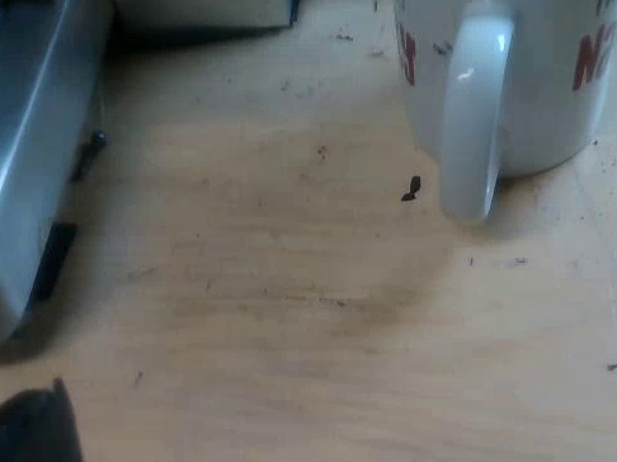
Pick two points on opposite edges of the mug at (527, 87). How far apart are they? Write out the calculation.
Real size ≈ 7.3 cm
Edges: (404, 87), (606, 87)
Size in the image = 606 − 404 = 202 px
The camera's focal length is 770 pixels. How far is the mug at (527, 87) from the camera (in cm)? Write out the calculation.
Distance from the camera = focal length × real size / size in the image = 770 × 7.3 / 202 = 27.8 cm
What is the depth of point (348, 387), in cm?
26.1
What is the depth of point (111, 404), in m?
0.27
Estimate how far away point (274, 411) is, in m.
0.26
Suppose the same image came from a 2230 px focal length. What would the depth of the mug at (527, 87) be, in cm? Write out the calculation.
Distance from the camera = focal length × real size / size in the image = 2230 × 7.3 / 202 = 80.6 cm
